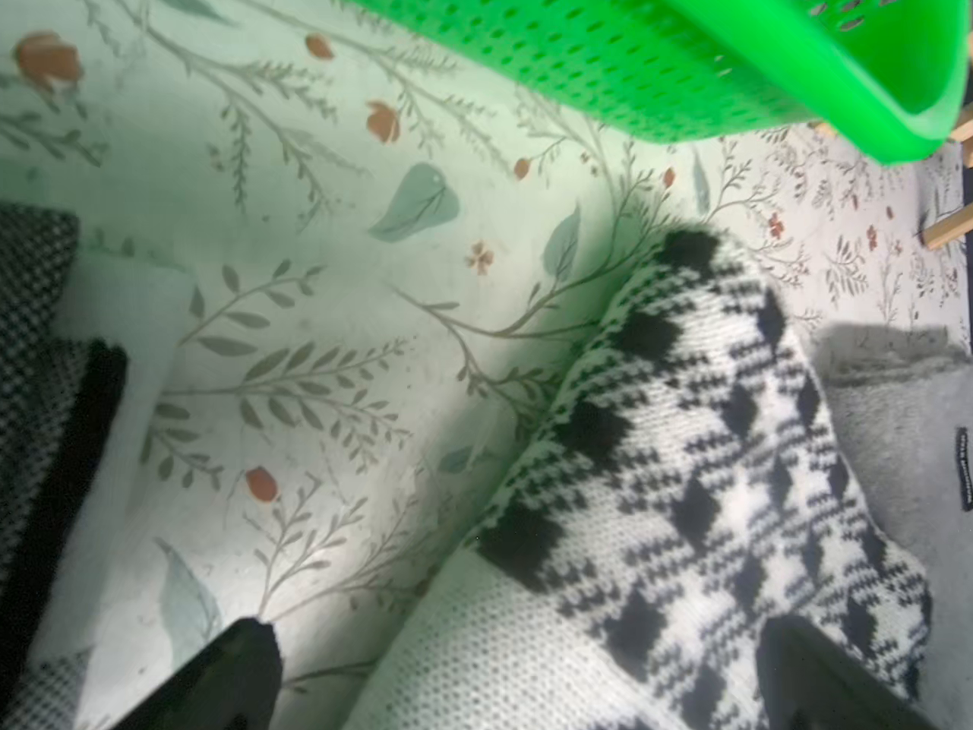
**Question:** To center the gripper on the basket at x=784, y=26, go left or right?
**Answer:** Right

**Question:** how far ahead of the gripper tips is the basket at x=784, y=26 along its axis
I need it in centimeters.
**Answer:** Roughly 5.5 cm

